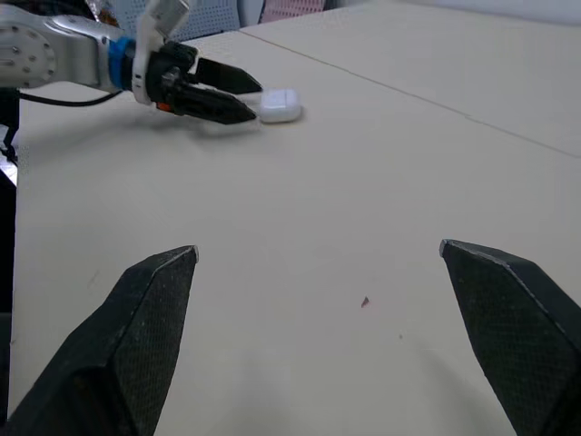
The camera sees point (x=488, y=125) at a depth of 32.3 cm.
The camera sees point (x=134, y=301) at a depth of 6.7 cm.
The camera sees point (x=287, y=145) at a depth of 33.3 cm.
